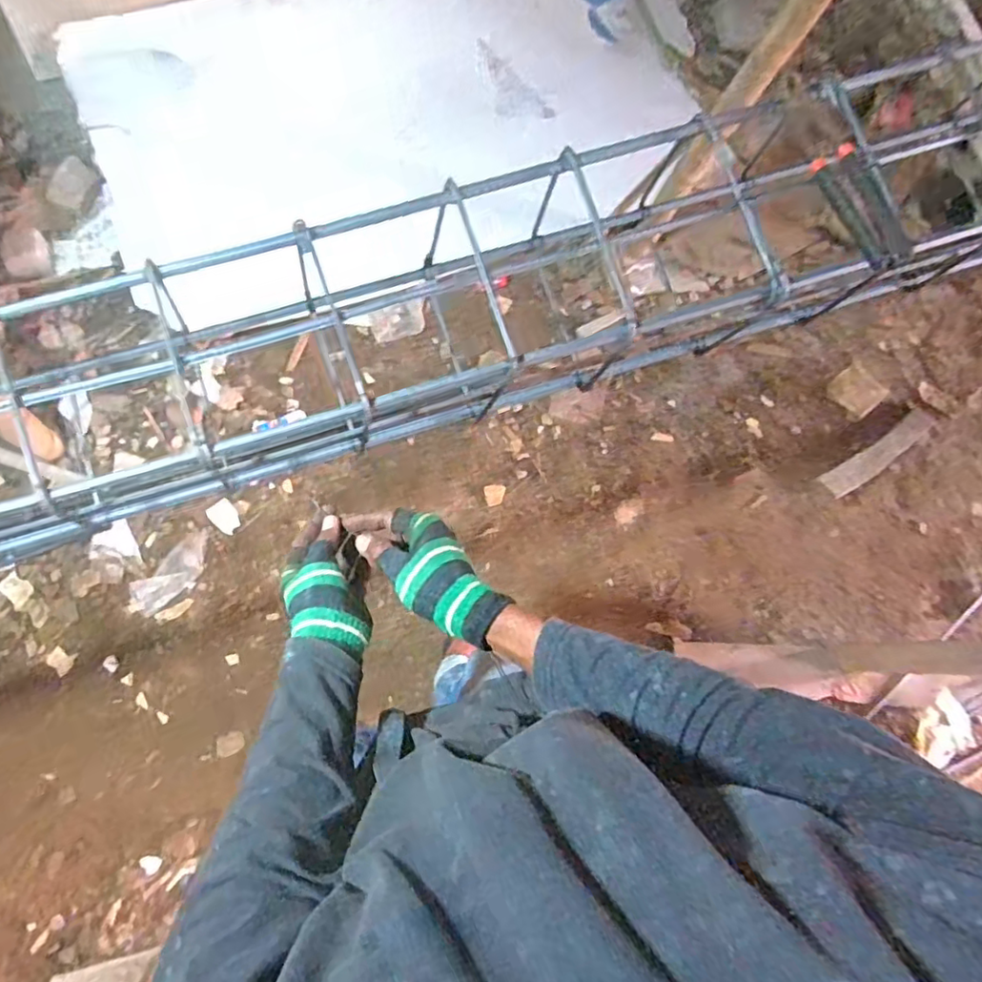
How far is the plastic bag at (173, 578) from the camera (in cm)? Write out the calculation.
Edge pixels: (129, 606), (208, 540)
Physical span ≈ 24.3 cm
Span in the image = sqrt((208 - 129)^2 + (606 - 540)^2) = 103 px
Focal length ≈ 610 px
Distance = focal length * physical span / span in the image = 610 * 24.3 / 103 = 143.9 cm
